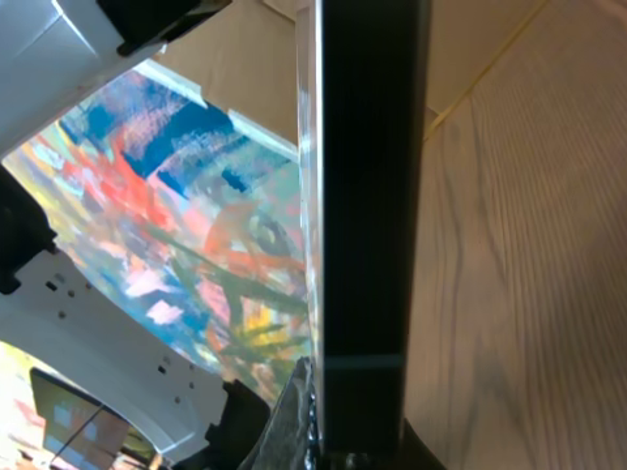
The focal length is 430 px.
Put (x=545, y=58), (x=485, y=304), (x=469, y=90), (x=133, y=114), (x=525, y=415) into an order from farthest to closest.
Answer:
(x=133, y=114)
(x=469, y=90)
(x=545, y=58)
(x=485, y=304)
(x=525, y=415)

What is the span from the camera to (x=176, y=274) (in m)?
1.222

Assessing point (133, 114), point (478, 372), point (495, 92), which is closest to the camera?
point (478, 372)

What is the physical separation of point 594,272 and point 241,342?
1.231 meters

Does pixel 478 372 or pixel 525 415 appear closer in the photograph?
pixel 525 415

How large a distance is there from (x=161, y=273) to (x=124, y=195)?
0.280 m

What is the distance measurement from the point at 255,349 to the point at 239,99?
866 millimetres

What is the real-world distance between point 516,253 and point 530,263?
0.075 ft

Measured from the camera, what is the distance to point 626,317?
244 millimetres

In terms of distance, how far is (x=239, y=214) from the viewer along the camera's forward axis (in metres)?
1.004

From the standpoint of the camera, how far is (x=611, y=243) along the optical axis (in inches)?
11.00

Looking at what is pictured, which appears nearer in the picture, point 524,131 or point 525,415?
point 525,415

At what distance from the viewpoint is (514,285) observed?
35.0 cm

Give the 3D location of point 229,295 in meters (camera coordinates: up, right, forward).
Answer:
(-0.176, -0.242, 1.232)

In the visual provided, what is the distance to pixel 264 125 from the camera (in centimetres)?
82.2

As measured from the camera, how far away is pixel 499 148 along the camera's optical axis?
0.491m

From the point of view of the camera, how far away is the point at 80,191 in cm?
107.9

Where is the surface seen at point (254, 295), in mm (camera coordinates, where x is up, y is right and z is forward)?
(-172, -167, 1205)

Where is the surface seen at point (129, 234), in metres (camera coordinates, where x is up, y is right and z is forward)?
(0.002, -0.492, 1.146)

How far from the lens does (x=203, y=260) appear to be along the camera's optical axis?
115.3cm

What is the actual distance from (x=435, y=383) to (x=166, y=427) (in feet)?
0.767

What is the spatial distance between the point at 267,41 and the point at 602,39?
502 millimetres

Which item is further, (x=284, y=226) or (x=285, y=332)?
(x=285, y=332)
